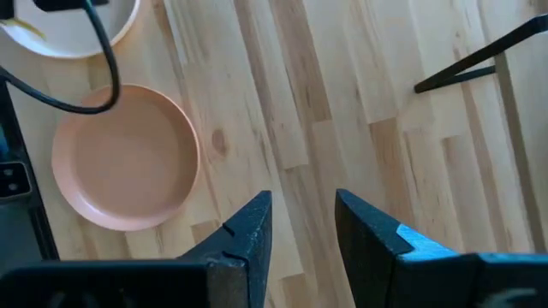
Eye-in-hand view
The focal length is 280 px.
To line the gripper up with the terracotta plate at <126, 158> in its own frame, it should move 214 millimetres to the left and 78 millimetres down.
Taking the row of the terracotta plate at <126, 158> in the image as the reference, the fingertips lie below it.
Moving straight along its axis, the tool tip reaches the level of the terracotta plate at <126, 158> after 245 millimetres.
